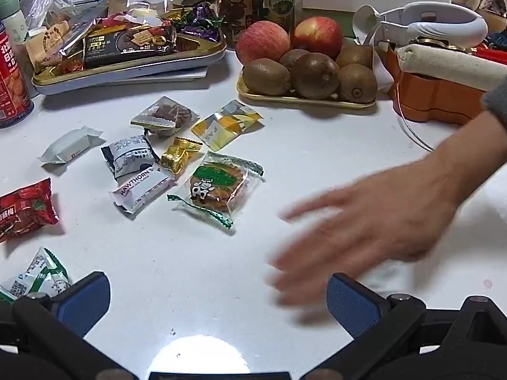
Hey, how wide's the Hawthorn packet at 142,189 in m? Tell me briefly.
Maybe 0.031 metres.
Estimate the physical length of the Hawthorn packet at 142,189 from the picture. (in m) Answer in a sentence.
It measures roughly 0.064 metres.
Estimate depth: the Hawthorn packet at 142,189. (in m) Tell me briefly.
Close to 0.347 metres.
